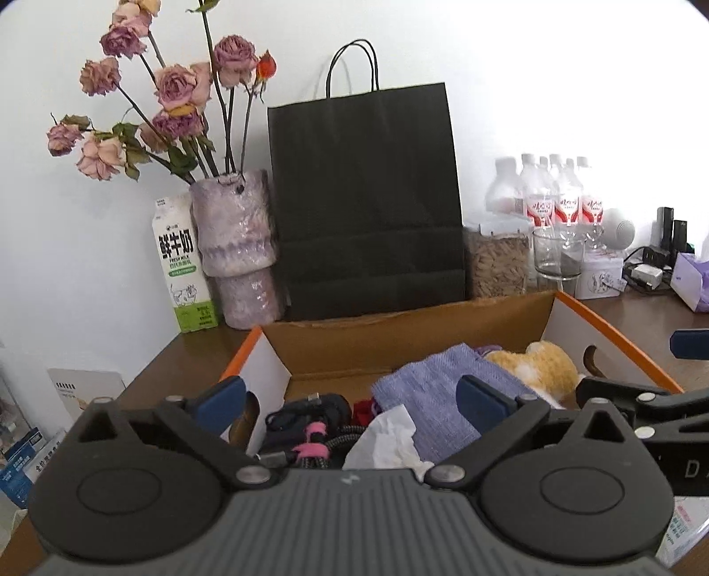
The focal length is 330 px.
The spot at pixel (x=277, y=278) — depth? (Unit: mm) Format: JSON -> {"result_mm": 522}
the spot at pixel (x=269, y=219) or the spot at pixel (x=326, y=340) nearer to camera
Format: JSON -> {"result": "spot at pixel (x=326, y=340)"}
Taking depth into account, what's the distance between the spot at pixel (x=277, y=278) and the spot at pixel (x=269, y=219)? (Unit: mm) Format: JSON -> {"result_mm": 98}
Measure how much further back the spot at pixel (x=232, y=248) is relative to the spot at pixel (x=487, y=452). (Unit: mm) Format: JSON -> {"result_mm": 386}
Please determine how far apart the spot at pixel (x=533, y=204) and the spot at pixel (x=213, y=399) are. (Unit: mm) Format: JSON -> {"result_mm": 533}
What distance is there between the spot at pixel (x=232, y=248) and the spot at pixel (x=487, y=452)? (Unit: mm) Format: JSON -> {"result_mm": 448}
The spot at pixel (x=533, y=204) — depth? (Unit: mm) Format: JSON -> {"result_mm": 468}
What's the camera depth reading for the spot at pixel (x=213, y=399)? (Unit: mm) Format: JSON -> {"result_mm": 113}
